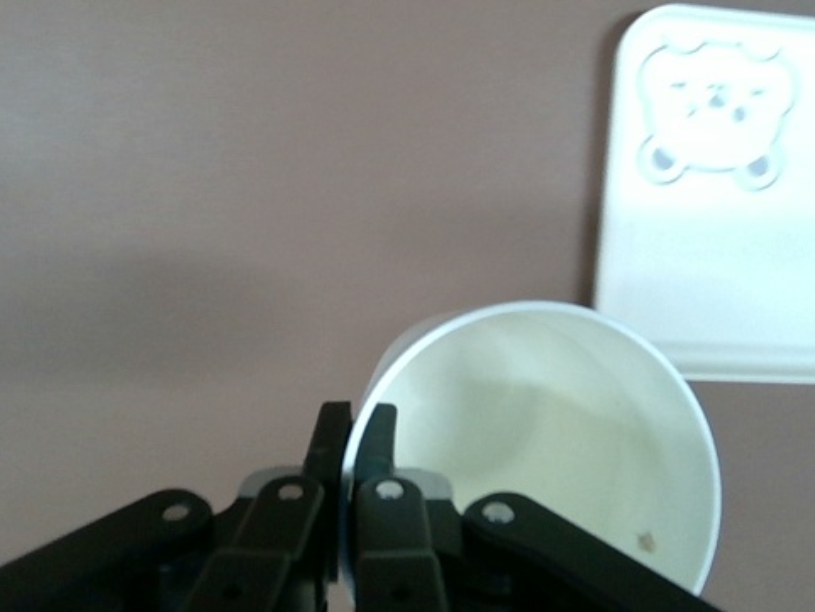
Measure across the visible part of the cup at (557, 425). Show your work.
Real size ≈ 7.9 cm
Endpoints: (375, 373), (718, 472)
Apparent size = √((718 - 375)² + (472 - 373)²) = 357 px
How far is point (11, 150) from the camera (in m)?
0.36
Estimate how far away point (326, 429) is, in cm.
14.6
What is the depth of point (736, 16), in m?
0.39
